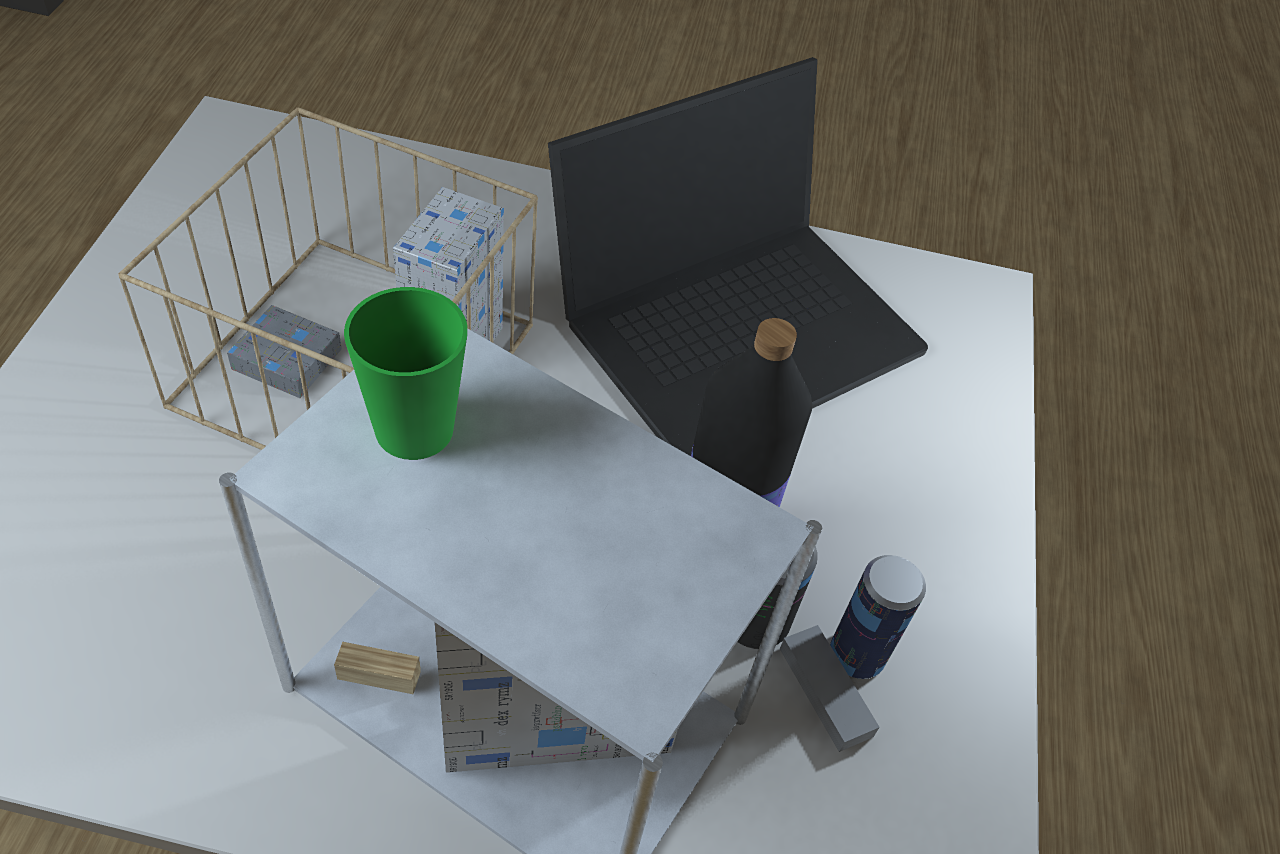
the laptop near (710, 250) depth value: 53.5 inches.
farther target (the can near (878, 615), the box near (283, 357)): The box.
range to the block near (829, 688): 40.8 inches.
